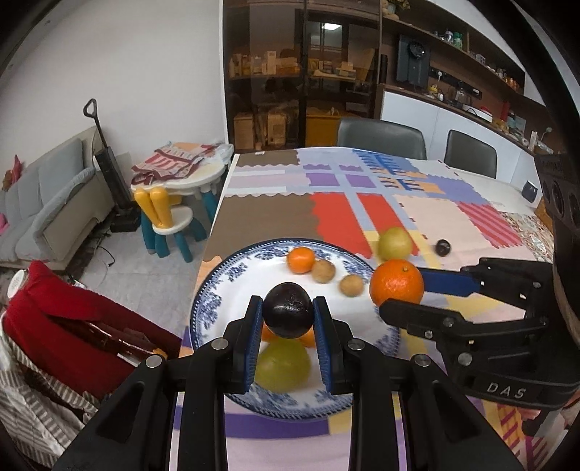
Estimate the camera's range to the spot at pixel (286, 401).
About 5.9 inches.
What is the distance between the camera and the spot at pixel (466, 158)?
About 29.0 inches.
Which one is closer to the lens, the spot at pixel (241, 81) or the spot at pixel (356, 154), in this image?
The spot at pixel (356, 154).
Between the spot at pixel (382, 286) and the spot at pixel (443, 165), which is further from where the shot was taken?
The spot at pixel (443, 165).
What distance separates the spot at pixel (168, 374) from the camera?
About 2.5 inches.
